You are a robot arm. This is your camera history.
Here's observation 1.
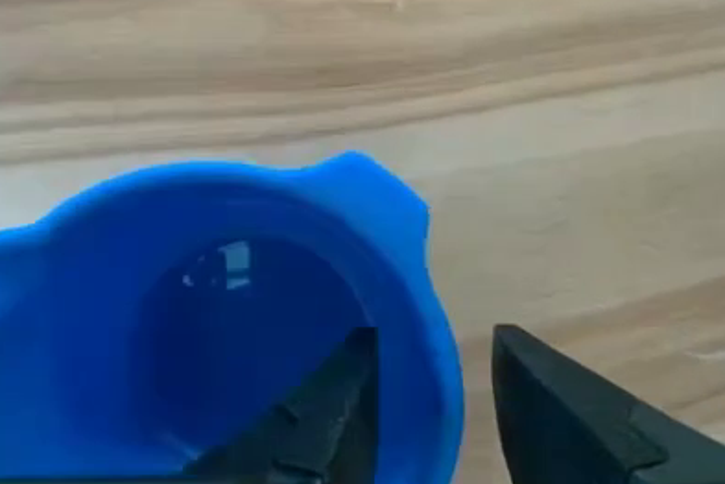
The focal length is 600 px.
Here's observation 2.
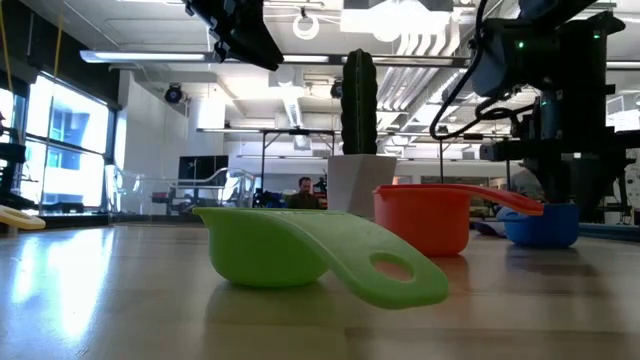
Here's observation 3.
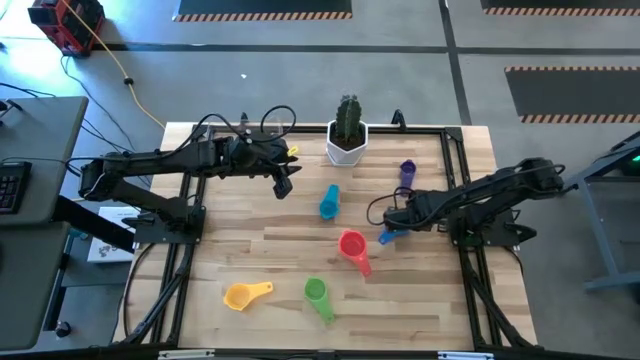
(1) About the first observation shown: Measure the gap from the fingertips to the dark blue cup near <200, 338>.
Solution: About 51 millimeters from the dark blue cup near <200, 338>.
